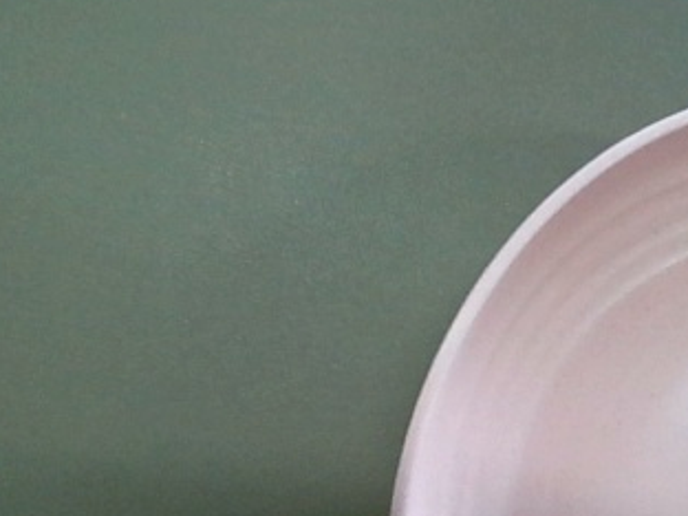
Input: Work out how far the point at column 682, row 27 is from the camera's viewpoint. Round it.
Output: 24 centimeters.
Input: Which is closest to the camera between the point at column 625, row 387 and the point at column 327, row 60?
Output: The point at column 625, row 387.
Input: If you measured straight from the point at column 495, row 76 to the point at column 164, row 274 with a ruler, what would you get? Round it.
Output: 11 centimeters.
Input: Find the depth of the point at column 164, row 274. Round it.
Output: 23 centimeters.
Input: How far off is the point at column 495, row 76 from whoever took this picture? Round it.
Output: 24 centimeters.
Input: What depth does the camera see the point at column 398, row 336 at? Round it.
Output: 23 centimeters.
Input: Report the depth value at the point at column 230, row 168. Round it.
Output: 24 centimeters.
